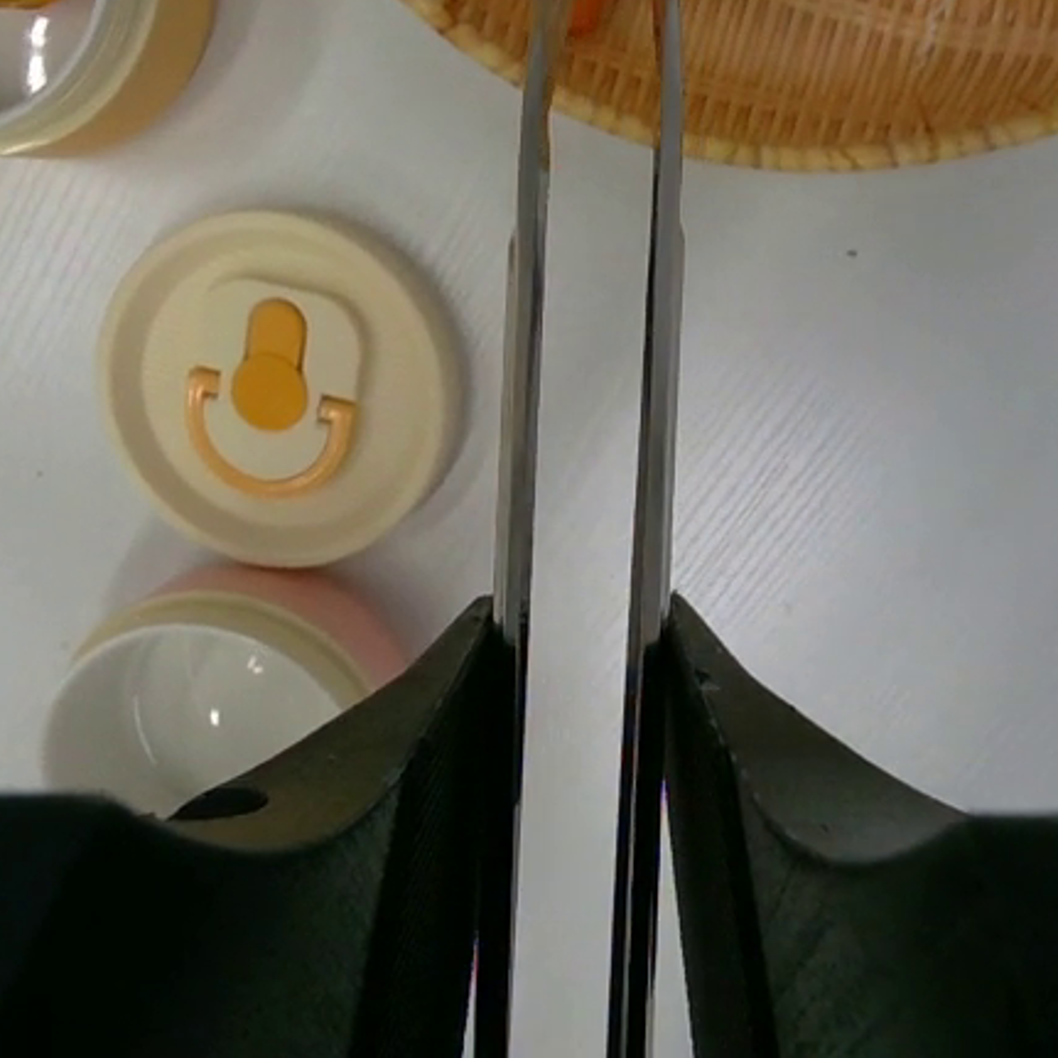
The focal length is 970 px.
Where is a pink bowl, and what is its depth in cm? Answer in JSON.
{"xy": [222, 703], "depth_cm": 34.0}
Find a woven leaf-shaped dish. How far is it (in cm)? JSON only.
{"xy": [921, 28], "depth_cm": 27.3}
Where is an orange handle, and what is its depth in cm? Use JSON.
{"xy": [278, 384], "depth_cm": 30.4}
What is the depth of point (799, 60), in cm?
27.8
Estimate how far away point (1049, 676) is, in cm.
32.8
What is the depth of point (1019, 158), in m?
0.287
